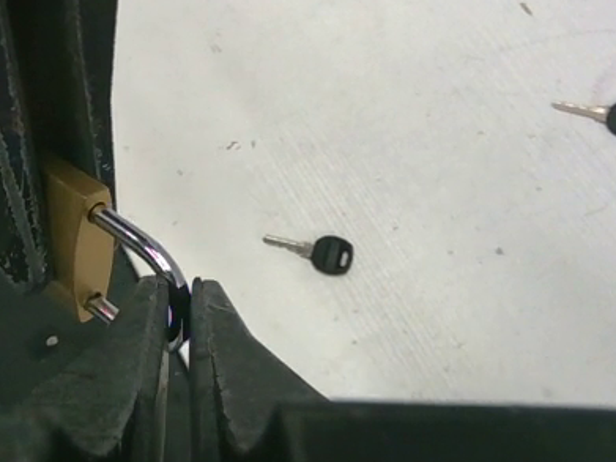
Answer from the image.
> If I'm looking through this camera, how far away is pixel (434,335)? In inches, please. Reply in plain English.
Pixel (434,335) sits 18.7 inches from the camera.
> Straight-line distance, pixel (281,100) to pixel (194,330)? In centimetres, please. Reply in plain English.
A string stretched from pixel (281,100) to pixel (194,330) would measure 42.4 centimetres.
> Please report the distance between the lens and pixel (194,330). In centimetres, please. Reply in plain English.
The distance from the camera to pixel (194,330) is 10.9 centimetres.
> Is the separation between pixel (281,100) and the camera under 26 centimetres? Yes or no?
No.
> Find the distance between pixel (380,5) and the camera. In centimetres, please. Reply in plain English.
From the lens, pixel (380,5) is about 53.3 centimetres away.
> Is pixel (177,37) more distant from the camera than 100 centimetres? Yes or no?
No.
